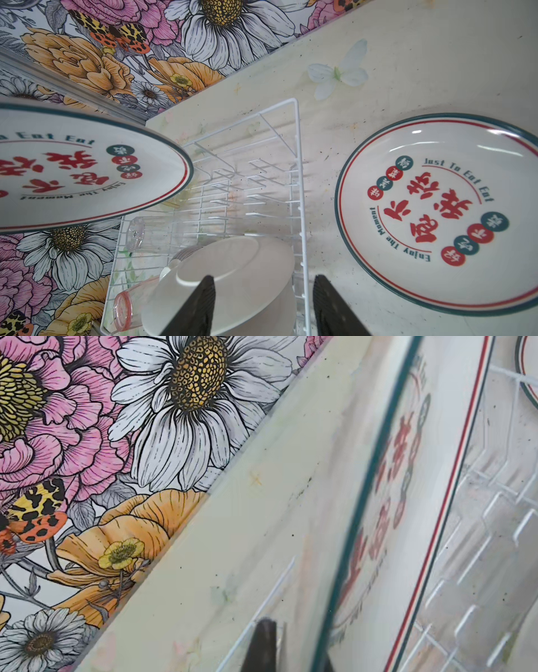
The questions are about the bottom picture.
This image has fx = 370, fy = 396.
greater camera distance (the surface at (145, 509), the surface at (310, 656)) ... surface at (145, 509)
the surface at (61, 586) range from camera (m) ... 0.579
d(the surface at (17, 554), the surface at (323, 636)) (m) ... 0.545
